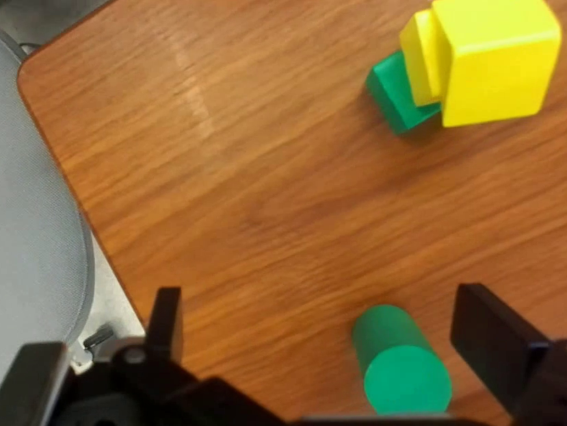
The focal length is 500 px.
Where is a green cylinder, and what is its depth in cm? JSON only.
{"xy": [407, 382], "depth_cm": 16.9}
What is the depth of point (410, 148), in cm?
21.9
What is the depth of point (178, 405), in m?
0.09
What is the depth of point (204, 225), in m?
0.24
